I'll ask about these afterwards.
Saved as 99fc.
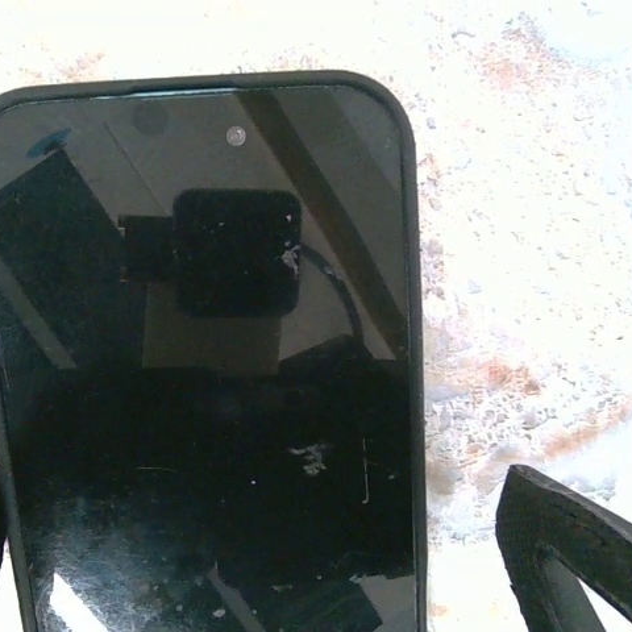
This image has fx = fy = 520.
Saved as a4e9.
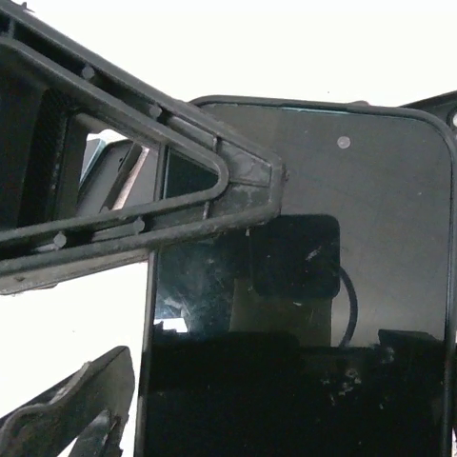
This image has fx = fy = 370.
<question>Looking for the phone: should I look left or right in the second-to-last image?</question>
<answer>left</answer>
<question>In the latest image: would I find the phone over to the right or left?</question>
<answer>right</answer>
